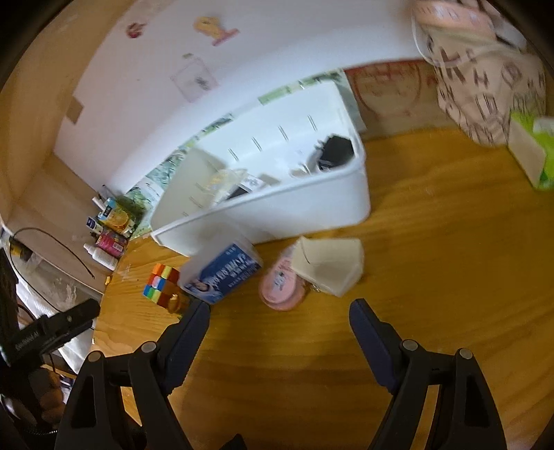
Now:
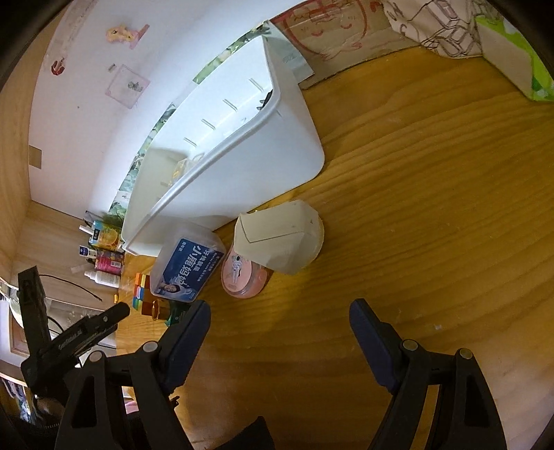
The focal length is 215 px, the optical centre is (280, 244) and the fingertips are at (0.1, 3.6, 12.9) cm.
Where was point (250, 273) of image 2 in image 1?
[293, 289]
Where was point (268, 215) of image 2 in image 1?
[330, 244]
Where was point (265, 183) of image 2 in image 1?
[318, 218]
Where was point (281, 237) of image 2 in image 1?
[337, 264]
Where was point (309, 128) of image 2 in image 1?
[367, 182]
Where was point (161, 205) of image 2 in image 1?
[217, 209]
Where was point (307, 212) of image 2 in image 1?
[361, 249]
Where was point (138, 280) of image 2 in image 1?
[158, 270]
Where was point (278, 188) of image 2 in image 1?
[326, 224]
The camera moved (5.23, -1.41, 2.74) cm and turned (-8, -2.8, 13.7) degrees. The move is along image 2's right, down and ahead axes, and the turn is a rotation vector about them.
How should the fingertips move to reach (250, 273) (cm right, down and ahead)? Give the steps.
Same point in image 1: (293, 289)
Lens distortion: small
With the camera's turn undone = (293, 289) rotated by (8, 2.8, -13.7) degrees = (310, 253)
Disparity in x = 310 - 250 = 60 px
Pixels from centre = 310 - 280 = 30 px
Depth = (focal length * move right - pixels from centre * move ahead) / disparity = (215 * 5.23 - 30 * 2.74) / 60 = (1124.45 - 82.2) / 60 = 1042.25 / 60 = 17.4 cm
Right of the camera = (x - centre x) * depth / focal length = (250 - 280) * 17.4 / 215 = -2.4 cm
Down from the camera = (y - centre y) * depth / focal length = (273 - 244) * 17.4 / 215 = 2.3 cm
Offset = (right, down, depth) - fingertips = (-2.4, 2.3, 17.4) - (0.1, 3.6, 12.9) = (-2.5, -1.3, 4.5) cm
Between the fingers? no
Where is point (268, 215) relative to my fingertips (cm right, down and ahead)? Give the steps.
Same point in image 1: (330, 244)
Lens distortion: small
With the camera's turn undone = (330, 244) rotated by (8, 2.8, -13.7) degrees = (337, 200)
Disparity in x = 337 - 268 = 69 px
Pixels from centre = 337 - 280 = 57 px
Depth = (focal length * move right - pixels from centre * move ahead) / disparity = (215 * 5.23 - 57 * 2.74) / 69 = (1124.45 - 156.18) / 69 = 968.27 / 69 = 14.0 cm
Right of the camera = (x - centre x) * depth / focal length = (268 - 280) * 14.0 / 215 = -0.8 cm
Down from the camera = (y - centre y) * depth / focal length = (215 - 244) * 14.0 / 215 = -1.9 cm
Offset = (right, down, depth) - fingertips = (-0.8, -1.9, 14.0) - (0.1, 3.6, 12.9) = (-0.9, -5.5, 1.1) cm
Between the fingers? no
